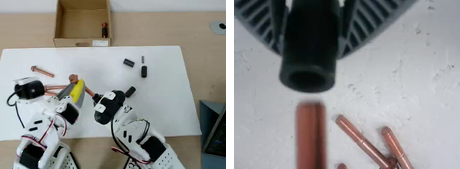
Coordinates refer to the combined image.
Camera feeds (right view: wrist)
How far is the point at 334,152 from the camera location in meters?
0.20

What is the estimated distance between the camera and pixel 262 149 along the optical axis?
204 millimetres

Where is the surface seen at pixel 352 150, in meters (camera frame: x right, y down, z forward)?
(0.010, 0.085, 0.198)

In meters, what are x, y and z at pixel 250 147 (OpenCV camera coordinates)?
(-0.121, 0.084, 0.204)

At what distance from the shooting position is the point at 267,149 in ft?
0.67

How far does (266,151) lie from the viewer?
204 mm

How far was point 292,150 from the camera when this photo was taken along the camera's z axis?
204mm

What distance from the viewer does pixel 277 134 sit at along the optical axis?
20.5 centimetres

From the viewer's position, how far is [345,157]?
198 mm

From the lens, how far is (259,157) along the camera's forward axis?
203mm

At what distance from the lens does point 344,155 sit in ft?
0.65

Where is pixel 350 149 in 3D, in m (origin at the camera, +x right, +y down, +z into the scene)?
(0.007, 0.083, 0.198)
